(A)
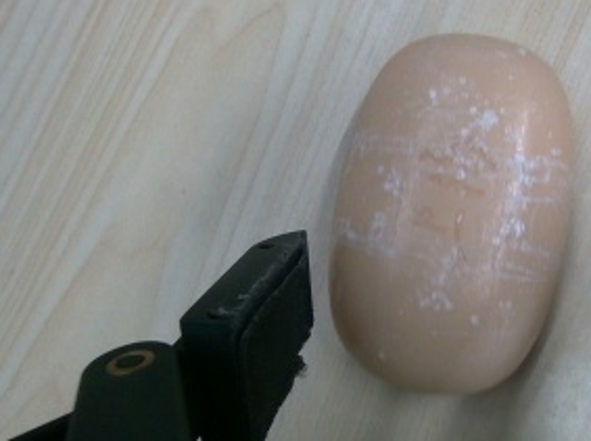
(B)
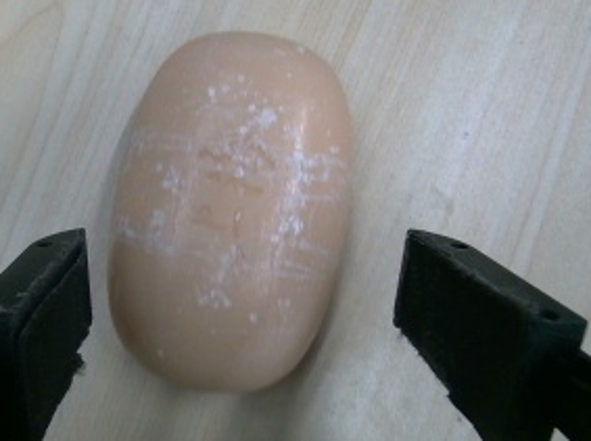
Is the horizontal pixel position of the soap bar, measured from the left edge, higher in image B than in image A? no
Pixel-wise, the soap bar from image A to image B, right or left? left
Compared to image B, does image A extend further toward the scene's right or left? left
